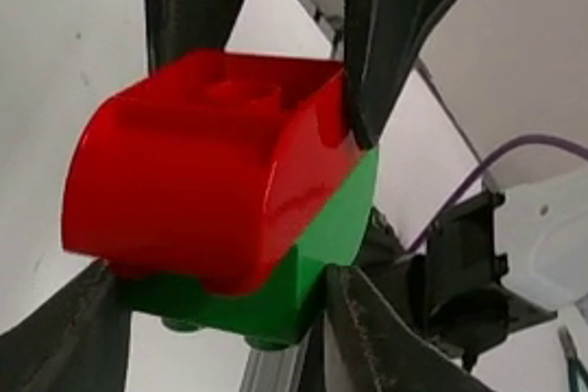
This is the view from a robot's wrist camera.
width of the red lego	4.3 centimeters.
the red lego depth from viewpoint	11.7 centimeters.
